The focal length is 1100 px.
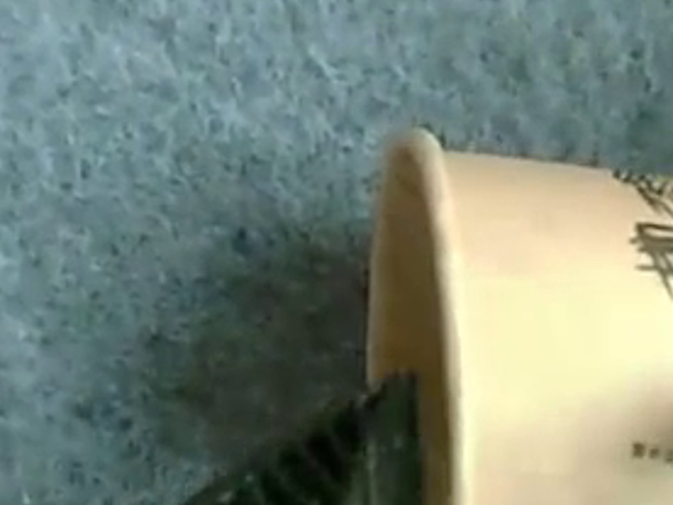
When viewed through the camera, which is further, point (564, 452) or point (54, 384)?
point (54, 384)

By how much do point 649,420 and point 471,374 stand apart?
23 millimetres

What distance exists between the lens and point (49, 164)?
182 mm

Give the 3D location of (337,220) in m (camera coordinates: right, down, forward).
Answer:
(0.000, -0.005, 0.182)

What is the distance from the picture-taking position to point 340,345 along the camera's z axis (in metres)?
0.19

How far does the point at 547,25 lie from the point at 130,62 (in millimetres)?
67

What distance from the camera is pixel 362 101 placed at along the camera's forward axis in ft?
0.59

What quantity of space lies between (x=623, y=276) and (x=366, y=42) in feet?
0.22

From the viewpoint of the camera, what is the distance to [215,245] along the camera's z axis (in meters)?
0.18

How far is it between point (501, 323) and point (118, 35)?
0.283ft

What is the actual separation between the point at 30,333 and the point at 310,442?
0.09 m

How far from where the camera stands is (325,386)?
0.19 m

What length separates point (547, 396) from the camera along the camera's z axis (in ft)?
0.41

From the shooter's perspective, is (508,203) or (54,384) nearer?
(508,203)

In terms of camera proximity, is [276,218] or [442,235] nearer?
[442,235]

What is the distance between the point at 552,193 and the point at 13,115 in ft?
0.29

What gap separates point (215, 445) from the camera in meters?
0.19

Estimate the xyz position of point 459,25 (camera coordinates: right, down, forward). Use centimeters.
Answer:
(2.0, -3.7, 17.6)

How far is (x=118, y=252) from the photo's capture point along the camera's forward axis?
18.4 cm

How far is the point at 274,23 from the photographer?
17.7 cm

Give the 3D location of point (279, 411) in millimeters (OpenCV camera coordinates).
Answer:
(-9, 27, 189)
